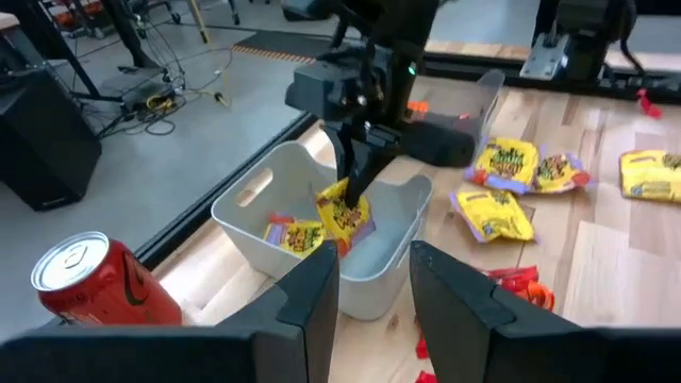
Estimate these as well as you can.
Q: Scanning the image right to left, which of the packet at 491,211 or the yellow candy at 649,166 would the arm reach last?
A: the packet
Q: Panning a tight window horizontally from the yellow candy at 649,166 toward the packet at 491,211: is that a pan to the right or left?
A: left
